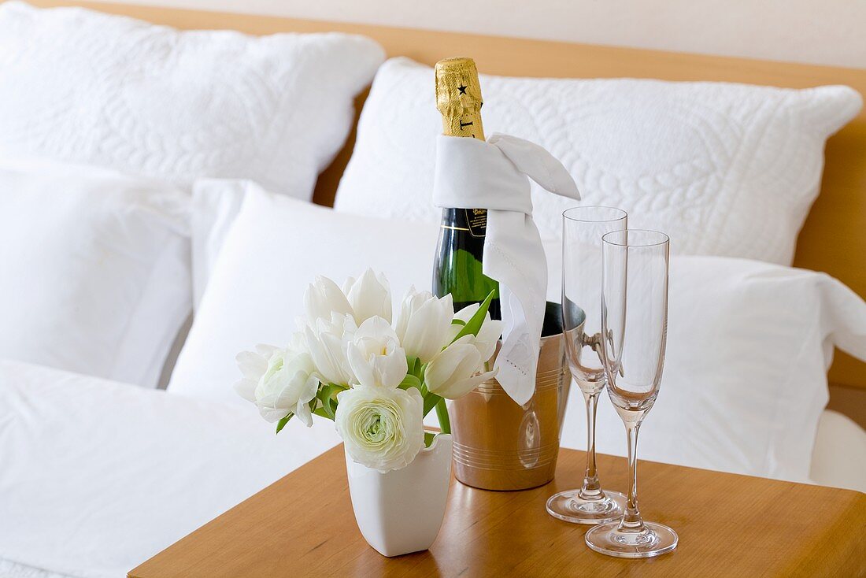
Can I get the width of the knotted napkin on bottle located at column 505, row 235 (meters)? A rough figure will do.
0.1 m

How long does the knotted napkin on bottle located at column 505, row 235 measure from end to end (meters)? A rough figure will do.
0.2 m

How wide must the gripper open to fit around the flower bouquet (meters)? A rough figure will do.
0.2 m

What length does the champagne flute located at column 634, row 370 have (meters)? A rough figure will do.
0.2 m

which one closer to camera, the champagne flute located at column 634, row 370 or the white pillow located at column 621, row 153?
the champagne flute

